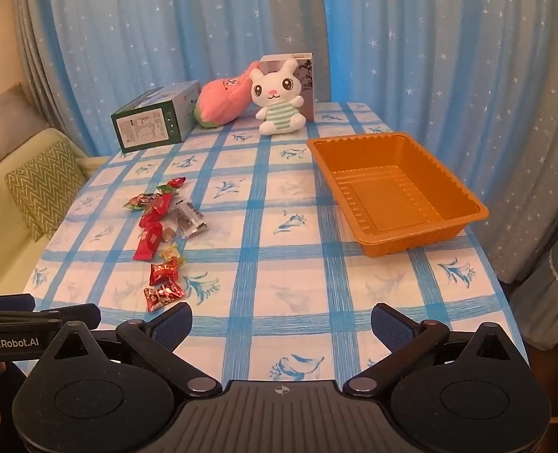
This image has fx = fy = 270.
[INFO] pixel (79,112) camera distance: 44 in
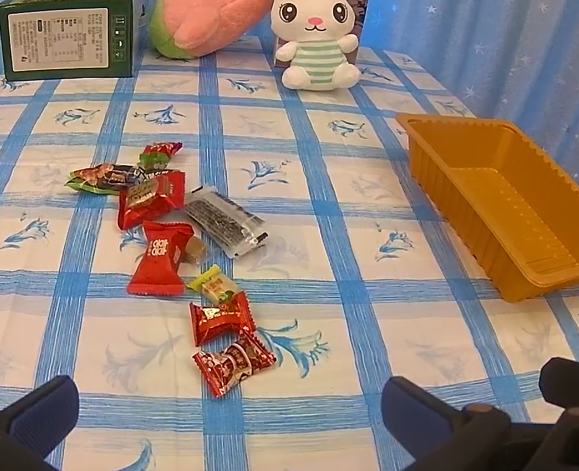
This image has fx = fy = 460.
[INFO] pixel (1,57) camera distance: 22 in
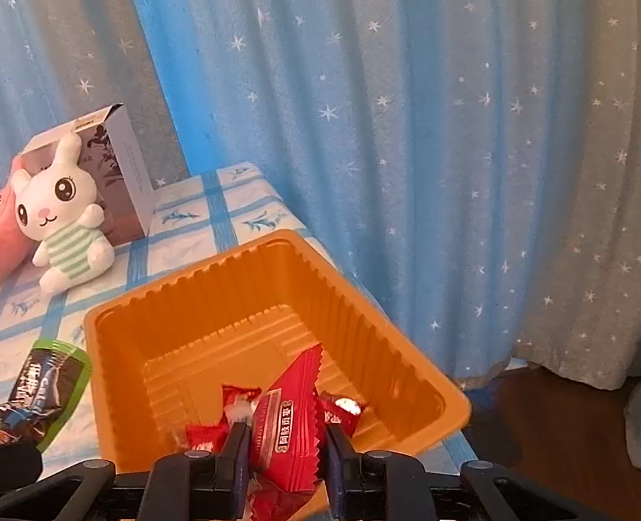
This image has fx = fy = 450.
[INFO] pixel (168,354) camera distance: 16 in
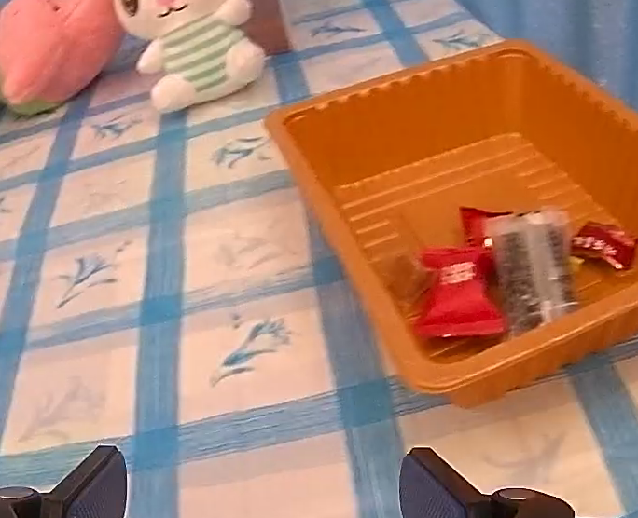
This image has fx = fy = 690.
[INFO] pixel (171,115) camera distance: 26 in
